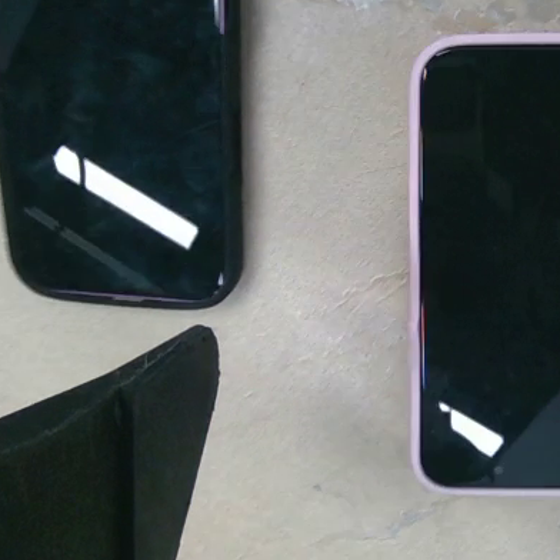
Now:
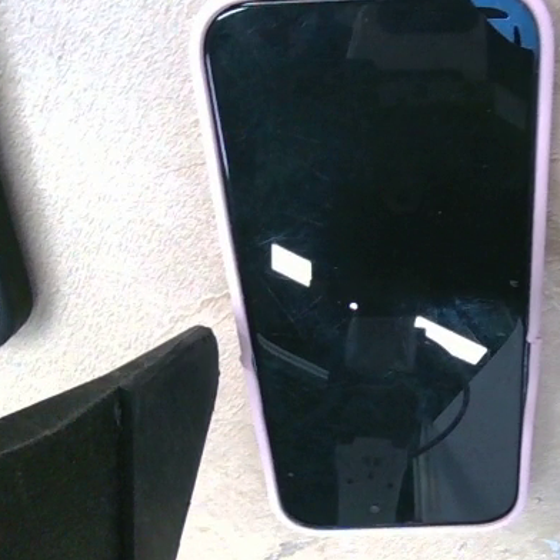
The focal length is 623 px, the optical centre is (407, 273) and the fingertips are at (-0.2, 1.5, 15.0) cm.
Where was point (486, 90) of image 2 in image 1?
out of view
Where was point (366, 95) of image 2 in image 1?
[530, 117]
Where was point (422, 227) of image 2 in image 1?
out of view
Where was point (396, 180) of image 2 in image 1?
[546, 183]
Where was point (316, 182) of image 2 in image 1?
[485, 184]
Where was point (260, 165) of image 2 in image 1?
[446, 167]
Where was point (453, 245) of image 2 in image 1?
out of view
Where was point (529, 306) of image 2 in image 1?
out of view
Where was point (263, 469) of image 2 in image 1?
[411, 425]
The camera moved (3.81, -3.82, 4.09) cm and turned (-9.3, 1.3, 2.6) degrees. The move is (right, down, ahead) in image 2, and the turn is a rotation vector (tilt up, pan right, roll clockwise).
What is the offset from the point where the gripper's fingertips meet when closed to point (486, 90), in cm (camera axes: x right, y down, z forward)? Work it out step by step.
In image 1: out of view, so can't triangulate
Depth ≈ 13.0 cm
Right of the camera = (x - centre x) · depth / focal length = (486 - 407) · 13.0 / 623 = 1.6 cm
Down from the camera = (y - centre y) · depth / focal length = (90 - 273) · 13.0 / 623 = -3.8 cm
From the fingertips = (right, down, depth) - fingertips = (1.6, -3.8, 13.0) - (-0.2, 1.5, 15.0) = (1.8, -5.3, -2.0) cm
Between the fingers? no
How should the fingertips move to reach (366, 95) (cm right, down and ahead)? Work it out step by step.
In image 1: (530, 117)
Lens distortion: small
With the camera's turn undone = (530, 117) rotated by (9.3, -1.3, -2.6) degrees = (512, -1)
Shift in x = 512 - 366 = 146 px
Pixels from centre = 512 - 407 = 105 px
Depth = (focal length · move right - pixels from centre · move ahead) / shift = (623 · 3.81 - 105 · 4.09) / 146 = (2373.63 - 429.45) / 146 = 1944.18 / 146 = 13.3 cm
Right of the camera = (x - centre x) · depth / focal length = (366 - 407) · 13.3 / 623 = -0.9 cm
Down from the camera = (y - centre y) · depth / focal length = (95 - 273) · 13.3 / 623 = -3.8 cm
From the fingertips = (right, down, depth) - fingertips = (-0.9, -3.8, 13.3) - (-0.2, 1.5, 15.0) = (-0.7, -5.3, -1.7) cm
Between the fingers? no
